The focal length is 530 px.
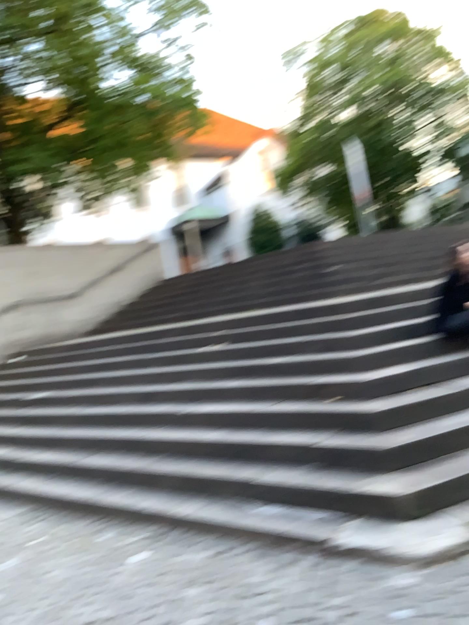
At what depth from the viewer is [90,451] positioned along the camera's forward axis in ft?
16.0

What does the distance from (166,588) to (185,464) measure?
143 cm

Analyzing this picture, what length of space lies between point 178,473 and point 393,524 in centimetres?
184

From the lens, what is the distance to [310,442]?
3.65 meters

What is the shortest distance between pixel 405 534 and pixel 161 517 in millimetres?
1691

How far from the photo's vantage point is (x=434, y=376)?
159 inches

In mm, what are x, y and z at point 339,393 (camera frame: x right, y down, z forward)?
(834, 686, 4129)

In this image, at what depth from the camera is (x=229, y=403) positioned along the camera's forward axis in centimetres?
461

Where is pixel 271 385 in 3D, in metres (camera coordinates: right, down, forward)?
(0.33, 0.70, 4.59)

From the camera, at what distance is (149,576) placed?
9.61 ft

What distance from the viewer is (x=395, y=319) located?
16.2 ft

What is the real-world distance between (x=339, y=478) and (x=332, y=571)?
0.70 meters

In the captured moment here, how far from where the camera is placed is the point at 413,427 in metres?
3.45

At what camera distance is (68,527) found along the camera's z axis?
387 centimetres

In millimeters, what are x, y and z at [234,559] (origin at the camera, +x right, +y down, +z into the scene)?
(6, 1409, 2922)

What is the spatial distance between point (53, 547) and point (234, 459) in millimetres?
1378

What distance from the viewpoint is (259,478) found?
3615mm
